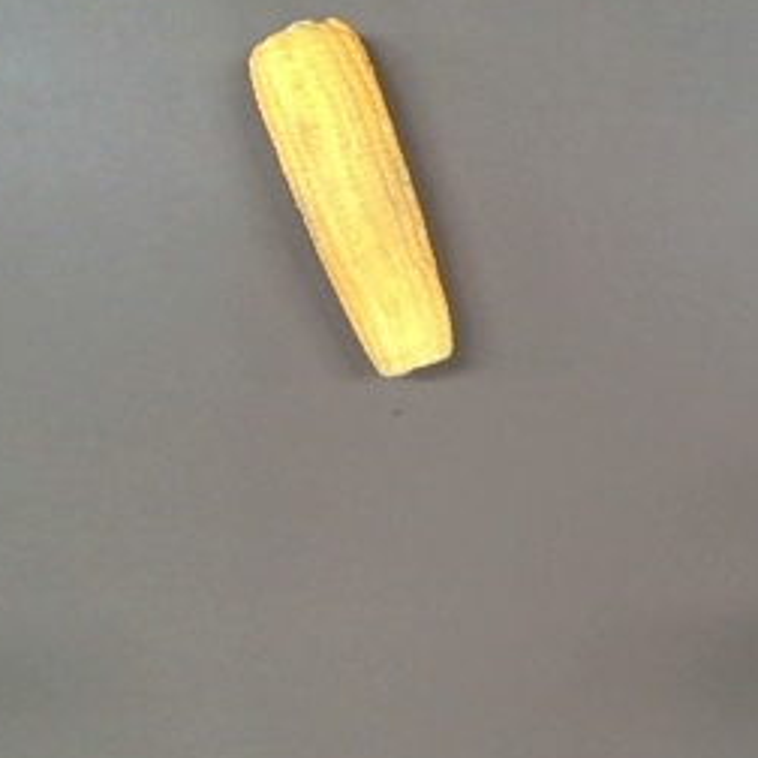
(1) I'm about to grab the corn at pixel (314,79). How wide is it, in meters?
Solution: 0.048 meters
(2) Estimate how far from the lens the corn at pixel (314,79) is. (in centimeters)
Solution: The depth is 47.9 centimeters.
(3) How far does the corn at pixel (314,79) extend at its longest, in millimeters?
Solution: My estimate is 153 millimeters.
